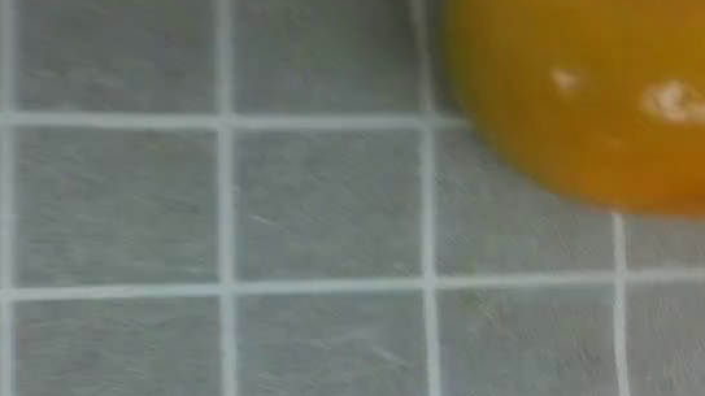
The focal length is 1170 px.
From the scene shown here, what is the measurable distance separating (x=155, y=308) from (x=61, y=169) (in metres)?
0.038

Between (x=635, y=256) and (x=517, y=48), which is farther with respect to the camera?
(x=635, y=256)

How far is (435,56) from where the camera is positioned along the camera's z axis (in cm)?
29.9

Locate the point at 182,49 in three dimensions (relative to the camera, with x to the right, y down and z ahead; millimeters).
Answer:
(-41, -35, 285)

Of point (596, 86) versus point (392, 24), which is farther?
point (392, 24)

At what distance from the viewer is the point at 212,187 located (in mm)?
278

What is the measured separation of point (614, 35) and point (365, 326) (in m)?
0.088

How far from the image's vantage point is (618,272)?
29.5cm

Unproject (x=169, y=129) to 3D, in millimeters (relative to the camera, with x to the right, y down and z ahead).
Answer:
(-43, -16, 280)

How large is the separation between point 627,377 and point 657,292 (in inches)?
0.92

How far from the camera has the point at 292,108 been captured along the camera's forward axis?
28.8 cm

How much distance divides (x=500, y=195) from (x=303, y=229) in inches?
2.00

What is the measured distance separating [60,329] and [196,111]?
6.1 centimetres

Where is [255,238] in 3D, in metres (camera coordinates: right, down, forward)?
(-0.023, 0.010, 0.278)

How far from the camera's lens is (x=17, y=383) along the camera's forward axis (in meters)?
0.259

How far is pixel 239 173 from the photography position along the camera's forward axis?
28.1 cm

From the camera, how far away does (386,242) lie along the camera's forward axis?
0.284 m

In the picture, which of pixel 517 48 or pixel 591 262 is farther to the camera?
pixel 591 262

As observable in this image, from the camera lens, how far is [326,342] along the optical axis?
10.84 inches

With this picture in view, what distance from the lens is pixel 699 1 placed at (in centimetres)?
24.7

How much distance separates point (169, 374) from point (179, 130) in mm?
58
